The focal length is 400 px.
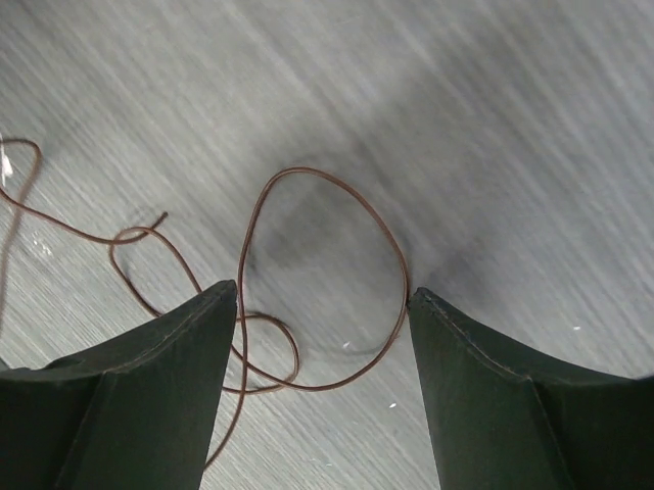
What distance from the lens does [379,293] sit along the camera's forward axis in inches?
6.01

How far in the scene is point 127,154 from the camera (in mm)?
157

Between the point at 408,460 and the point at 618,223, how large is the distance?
12.9 cm

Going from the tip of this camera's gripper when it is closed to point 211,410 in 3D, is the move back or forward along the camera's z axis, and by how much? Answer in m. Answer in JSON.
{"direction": "back", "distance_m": 0.029}

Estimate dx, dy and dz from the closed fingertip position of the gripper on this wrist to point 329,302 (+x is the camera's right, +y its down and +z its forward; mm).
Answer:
(3, 5, 10)

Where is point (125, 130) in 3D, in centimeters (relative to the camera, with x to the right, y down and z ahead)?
(-7.8, -4.4, 15.3)

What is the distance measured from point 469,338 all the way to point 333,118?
8.2 cm

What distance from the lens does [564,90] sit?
11.7cm

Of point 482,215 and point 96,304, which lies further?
point 96,304

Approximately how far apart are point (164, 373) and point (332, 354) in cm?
9.2

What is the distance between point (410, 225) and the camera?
0.463 ft

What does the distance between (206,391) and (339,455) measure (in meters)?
0.099

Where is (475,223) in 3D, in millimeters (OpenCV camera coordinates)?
(50, -7, 136)

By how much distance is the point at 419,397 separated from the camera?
0.165 m

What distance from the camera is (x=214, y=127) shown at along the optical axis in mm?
145

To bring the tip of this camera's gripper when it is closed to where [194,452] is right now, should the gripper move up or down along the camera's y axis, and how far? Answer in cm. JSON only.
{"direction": "down", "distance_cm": 3.7}

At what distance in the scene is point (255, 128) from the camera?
14.1 cm

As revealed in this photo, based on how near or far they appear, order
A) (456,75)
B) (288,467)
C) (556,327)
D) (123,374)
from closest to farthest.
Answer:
(123,374) < (456,75) < (556,327) < (288,467)

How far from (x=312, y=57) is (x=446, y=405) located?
112mm

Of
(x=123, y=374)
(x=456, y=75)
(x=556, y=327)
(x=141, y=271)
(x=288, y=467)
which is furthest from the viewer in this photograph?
(x=288, y=467)

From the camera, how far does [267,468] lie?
0.200m

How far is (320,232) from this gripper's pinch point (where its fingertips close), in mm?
23

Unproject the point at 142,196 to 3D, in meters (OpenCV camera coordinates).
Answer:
(-0.076, -0.020, 0.162)

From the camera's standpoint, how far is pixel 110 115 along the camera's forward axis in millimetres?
153

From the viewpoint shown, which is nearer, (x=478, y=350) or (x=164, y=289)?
(x=478, y=350)

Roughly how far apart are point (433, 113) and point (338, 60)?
0.035m

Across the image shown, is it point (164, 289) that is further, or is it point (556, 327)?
point (164, 289)
